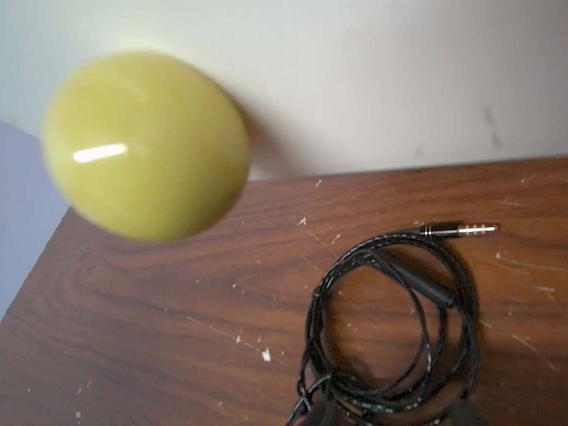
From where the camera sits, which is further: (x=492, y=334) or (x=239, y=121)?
(x=492, y=334)

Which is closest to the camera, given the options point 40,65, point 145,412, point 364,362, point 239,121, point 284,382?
point 239,121

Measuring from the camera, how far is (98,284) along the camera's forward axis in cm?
36.0

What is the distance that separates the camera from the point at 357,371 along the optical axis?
0.128 meters

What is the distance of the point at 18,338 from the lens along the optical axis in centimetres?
42.8

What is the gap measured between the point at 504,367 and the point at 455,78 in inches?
3.56

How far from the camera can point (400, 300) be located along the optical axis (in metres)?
0.130

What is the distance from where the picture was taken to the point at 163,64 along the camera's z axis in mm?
65

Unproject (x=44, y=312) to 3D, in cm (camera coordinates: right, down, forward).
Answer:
(-22.8, 9.6, 41.5)

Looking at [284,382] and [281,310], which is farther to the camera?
[281,310]

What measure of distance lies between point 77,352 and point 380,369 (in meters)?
0.278

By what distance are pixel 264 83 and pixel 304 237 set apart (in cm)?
13.3

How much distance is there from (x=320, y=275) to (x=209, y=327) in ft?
0.261

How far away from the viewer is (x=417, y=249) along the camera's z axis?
135mm

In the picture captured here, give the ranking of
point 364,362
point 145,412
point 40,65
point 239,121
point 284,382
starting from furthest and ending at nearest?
point 145,412 → point 284,382 → point 364,362 → point 40,65 → point 239,121

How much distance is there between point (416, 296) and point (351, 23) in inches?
3.91

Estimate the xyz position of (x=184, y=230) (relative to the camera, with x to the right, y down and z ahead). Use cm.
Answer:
(-1.7, 0.3, 6.8)

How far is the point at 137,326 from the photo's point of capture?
27.0 centimetres

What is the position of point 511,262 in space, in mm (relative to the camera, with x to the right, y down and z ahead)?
(81, 17, 104)

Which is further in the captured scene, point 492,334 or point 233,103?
point 492,334

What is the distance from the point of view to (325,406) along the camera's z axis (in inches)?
3.22

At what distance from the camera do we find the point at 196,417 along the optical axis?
7.10 inches

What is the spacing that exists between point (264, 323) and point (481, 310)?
10.9 cm
